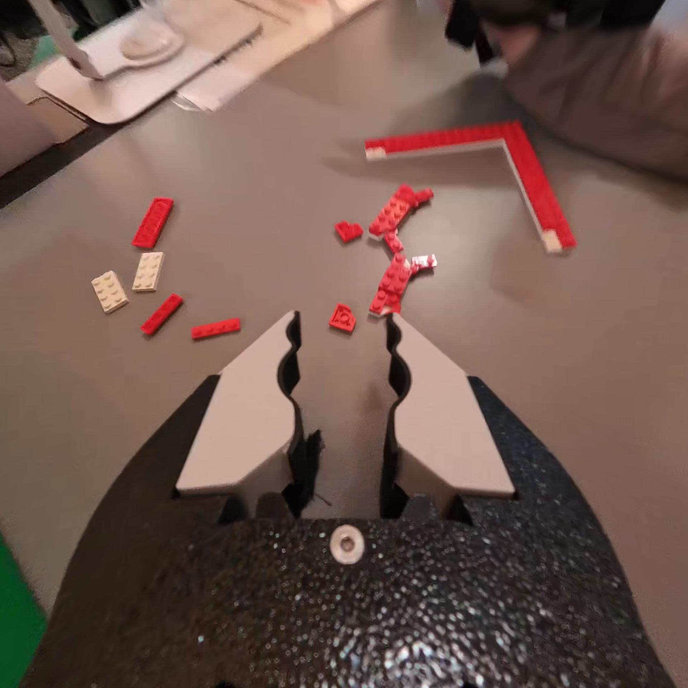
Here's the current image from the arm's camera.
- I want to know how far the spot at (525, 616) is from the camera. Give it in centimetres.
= 4.2
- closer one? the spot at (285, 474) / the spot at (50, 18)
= spot at (285, 474)
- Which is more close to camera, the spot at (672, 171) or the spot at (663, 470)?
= spot at (663, 470)
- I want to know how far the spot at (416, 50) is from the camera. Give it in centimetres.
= 29.9
